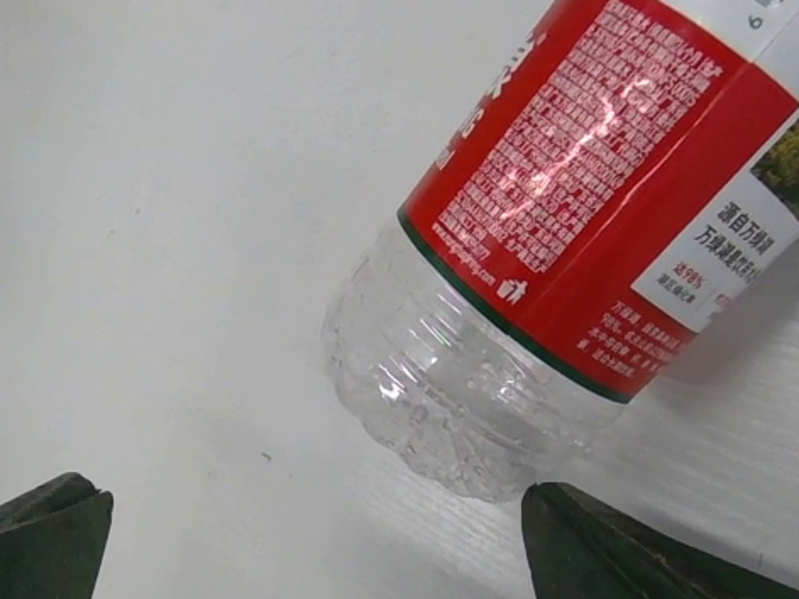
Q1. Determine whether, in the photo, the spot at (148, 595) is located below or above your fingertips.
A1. Below.

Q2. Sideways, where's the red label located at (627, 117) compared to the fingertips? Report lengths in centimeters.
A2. Right: 5.0 centimeters.

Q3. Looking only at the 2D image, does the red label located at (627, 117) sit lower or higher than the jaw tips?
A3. Higher.

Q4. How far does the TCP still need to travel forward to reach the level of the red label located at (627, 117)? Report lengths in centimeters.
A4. 2.7 centimeters.

